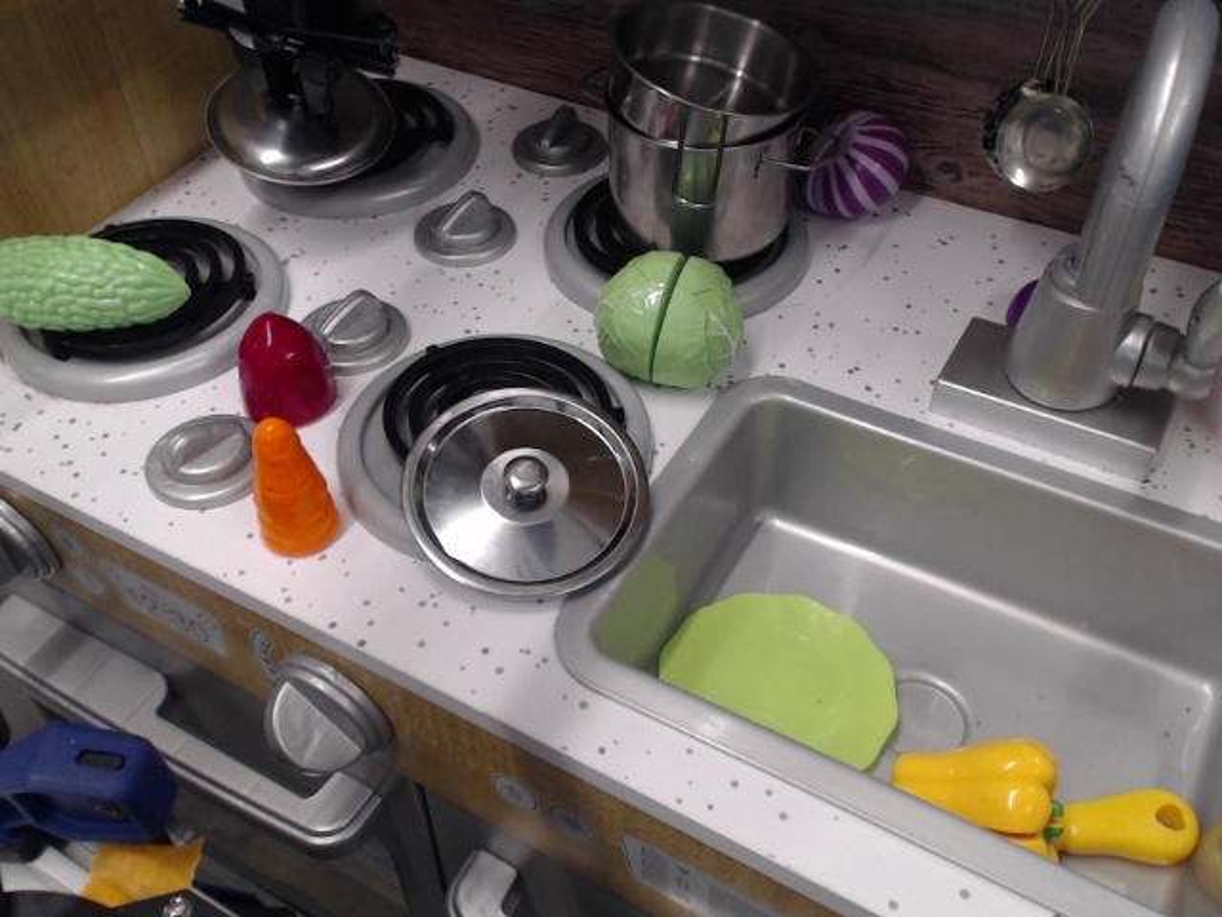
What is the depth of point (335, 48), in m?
0.530
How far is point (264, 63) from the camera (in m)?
0.547
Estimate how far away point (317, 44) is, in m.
0.529
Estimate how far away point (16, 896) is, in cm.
26.3
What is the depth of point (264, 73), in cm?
55.1
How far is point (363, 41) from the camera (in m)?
0.518
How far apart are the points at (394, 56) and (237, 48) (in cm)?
7.2
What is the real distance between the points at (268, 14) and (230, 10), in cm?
3.5
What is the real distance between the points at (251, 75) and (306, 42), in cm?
3.8
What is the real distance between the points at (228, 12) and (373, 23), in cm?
7.1
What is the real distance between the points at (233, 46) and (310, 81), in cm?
3.6
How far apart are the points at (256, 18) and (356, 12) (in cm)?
4.3
